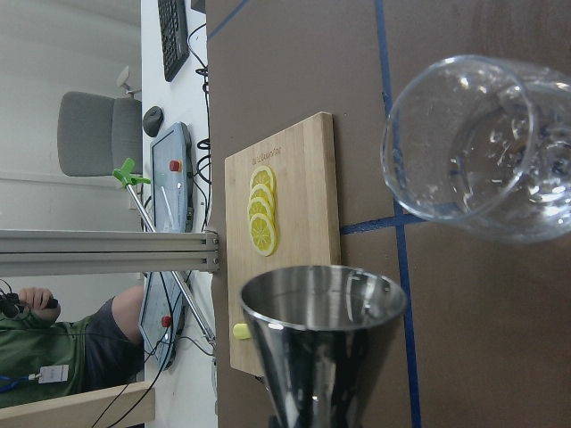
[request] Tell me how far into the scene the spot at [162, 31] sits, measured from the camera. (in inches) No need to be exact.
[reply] It's about 50in away.
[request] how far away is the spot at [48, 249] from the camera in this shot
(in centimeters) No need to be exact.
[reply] It's roughly 55cm from the lens.
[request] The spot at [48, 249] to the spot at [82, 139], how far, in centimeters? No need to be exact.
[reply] Just about 180cm.
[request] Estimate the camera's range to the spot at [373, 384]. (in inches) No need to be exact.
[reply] The spot at [373, 384] sits about 7in away.
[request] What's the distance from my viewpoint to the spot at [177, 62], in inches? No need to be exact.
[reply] The depth is 46in.
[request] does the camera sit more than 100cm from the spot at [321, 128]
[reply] No.
